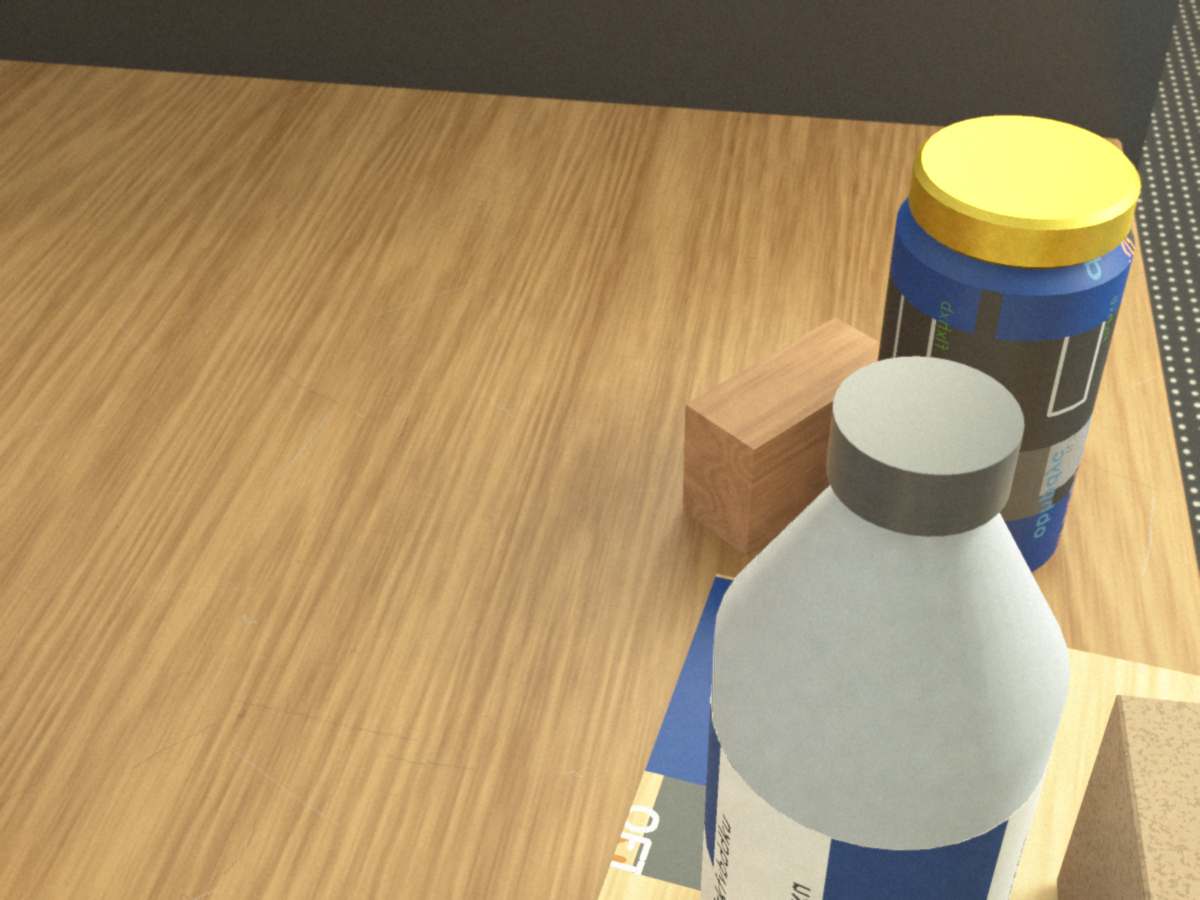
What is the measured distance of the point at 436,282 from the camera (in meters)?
0.586

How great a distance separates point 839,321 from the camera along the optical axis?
1.592ft

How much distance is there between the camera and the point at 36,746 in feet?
1.348

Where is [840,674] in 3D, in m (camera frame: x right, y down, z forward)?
(0.040, 0.037, 0.244)

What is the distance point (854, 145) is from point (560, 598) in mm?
311

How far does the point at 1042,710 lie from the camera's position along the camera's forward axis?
0.251 m

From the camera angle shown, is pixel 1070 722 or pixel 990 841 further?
pixel 1070 722

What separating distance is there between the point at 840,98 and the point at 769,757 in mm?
482

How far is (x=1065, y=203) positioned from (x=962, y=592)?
170 millimetres

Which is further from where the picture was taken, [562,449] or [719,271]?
[719,271]

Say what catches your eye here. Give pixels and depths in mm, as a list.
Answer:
- bottle (887, 663): 240 mm
- jar (1018, 286): 377 mm

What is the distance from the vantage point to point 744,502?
45.2cm

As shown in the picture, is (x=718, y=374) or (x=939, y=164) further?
(x=718, y=374)

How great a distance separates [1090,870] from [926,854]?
99 millimetres

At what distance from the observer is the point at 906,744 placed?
243 mm

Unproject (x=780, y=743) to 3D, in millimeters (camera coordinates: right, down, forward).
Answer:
(31, 50, 251)

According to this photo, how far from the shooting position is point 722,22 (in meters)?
0.666

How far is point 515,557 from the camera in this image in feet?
1.528
